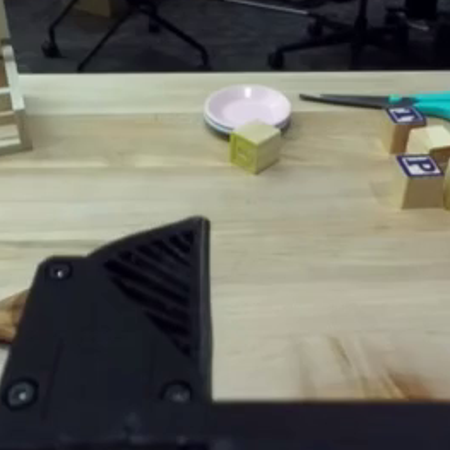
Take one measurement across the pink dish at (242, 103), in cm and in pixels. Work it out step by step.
Physical size ≈ 8.0 cm
Edge pixels: (204, 107), (289, 103)
Size in the image = √((289 − 204)² + (107 − 103)²) = 85 px
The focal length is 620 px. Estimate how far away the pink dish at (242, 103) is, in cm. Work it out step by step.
Distance from the camera = focal length × physical size ÷ size in the image = 620 × 8.0 ÷ 85 = 58.4 cm
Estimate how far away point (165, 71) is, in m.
2.660
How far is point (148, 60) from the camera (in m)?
2.738
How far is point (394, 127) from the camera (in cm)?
52.5
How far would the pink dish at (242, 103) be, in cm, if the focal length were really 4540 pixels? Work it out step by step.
Distance from the camera = focal length × physical size ÷ size in the image = 4540 × 8.0 ÷ 85 = 427.3 cm
